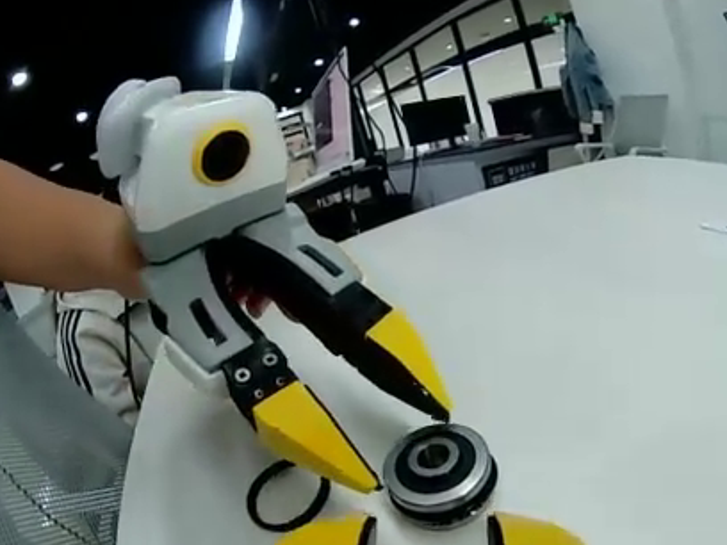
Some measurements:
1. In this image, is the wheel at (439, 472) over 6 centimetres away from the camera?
yep
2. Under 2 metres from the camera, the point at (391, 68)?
nope
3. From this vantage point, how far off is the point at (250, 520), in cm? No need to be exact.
Close to 14 centimetres.
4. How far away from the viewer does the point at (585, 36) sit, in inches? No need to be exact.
It's 69 inches away.
